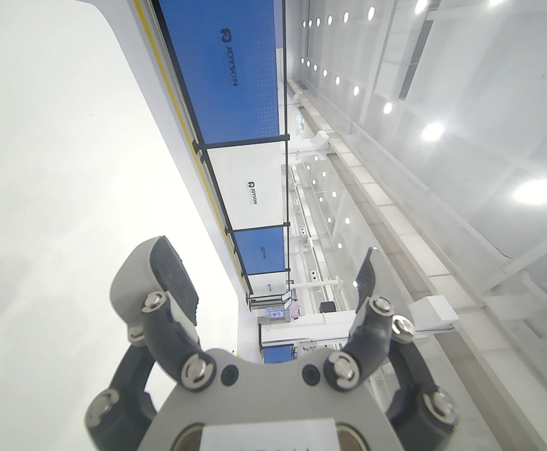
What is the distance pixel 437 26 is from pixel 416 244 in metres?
4.20

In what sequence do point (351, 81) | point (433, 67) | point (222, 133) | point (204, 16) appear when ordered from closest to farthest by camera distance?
1. point (204, 16)
2. point (222, 133)
3. point (433, 67)
4. point (351, 81)

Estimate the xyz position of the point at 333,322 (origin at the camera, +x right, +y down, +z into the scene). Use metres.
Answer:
(1.418, 1.892, 4.340)

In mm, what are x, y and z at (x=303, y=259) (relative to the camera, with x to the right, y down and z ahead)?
(1046, 654, 6178)

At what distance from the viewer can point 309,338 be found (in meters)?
4.18

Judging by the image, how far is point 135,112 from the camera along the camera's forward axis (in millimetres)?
331

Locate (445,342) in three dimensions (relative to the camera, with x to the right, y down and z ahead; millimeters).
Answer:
(3371, 1992, 3637)

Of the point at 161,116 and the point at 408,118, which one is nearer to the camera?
the point at 161,116

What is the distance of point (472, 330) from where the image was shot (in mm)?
3162

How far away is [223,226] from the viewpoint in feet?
9.91

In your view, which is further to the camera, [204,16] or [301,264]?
[301,264]

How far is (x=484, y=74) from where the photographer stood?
2.87m

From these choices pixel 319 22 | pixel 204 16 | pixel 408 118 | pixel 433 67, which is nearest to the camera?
pixel 204 16

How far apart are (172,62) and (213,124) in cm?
57.6

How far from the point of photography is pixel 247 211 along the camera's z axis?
115.01 inches

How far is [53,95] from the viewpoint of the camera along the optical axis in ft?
0.64

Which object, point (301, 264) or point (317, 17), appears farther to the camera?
point (317, 17)

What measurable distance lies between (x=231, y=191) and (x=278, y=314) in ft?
10.31

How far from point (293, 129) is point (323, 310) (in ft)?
20.34

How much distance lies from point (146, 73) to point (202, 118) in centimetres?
68.2

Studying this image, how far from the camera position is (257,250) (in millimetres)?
3378

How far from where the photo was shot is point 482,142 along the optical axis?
307.1cm

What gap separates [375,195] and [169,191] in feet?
18.42
